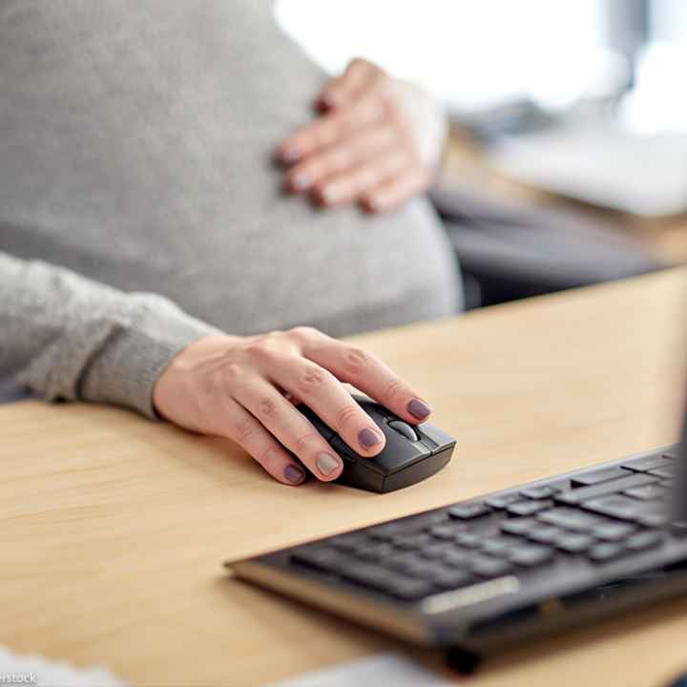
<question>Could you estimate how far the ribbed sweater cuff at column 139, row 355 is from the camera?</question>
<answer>120.9 cm, roughly.</answer>
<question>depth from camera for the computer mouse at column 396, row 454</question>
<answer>The camera is 105.6 cm from the computer mouse at column 396, row 454.</answer>
